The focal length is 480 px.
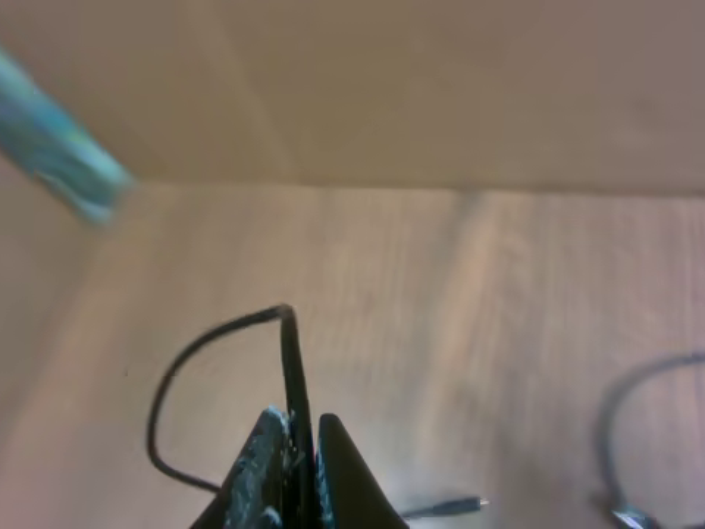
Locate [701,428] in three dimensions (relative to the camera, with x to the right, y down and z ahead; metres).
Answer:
(0.223, 0.105, 0.325)

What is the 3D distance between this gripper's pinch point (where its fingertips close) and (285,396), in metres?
0.310

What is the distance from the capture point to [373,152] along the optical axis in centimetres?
41.3

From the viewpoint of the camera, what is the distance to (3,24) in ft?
1.113

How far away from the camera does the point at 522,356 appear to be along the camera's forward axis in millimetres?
368

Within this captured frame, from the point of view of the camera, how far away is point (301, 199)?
483mm

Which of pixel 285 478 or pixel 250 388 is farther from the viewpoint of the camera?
pixel 250 388

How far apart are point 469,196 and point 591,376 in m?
0.179

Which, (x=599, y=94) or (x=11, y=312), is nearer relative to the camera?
(x=599, y=94)

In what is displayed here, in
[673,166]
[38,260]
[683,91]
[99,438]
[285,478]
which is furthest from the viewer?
[38,260]

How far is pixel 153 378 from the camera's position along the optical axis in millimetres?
426

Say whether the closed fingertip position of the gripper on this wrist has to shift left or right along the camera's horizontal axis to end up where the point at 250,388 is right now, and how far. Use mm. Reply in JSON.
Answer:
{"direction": "left", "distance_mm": 79}

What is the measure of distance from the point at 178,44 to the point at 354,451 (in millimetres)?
342

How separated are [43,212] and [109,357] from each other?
16.1cm

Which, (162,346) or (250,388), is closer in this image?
(250,388)

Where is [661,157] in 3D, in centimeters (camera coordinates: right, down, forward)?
(22.4, -7.8, 36.5)

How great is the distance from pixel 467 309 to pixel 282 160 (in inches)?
8.46

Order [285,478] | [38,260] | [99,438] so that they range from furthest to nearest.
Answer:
[38,260]
[99,438]
[285,478]

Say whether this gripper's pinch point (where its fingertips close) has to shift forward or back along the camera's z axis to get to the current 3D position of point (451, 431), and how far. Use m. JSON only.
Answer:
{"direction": "forward", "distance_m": 0.260}

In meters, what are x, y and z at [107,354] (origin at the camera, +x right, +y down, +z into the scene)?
(-0.241, 0.089, 0.450)

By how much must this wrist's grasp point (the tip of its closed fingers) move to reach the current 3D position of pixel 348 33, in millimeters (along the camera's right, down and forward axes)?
(6, -182, 209)

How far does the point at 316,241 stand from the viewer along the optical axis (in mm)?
457

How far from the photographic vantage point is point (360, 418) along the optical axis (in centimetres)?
37.2

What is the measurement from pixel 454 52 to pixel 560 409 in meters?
0.252

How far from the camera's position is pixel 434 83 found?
331 millimetres

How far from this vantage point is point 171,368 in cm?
42.8

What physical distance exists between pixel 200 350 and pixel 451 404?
0.225 metres
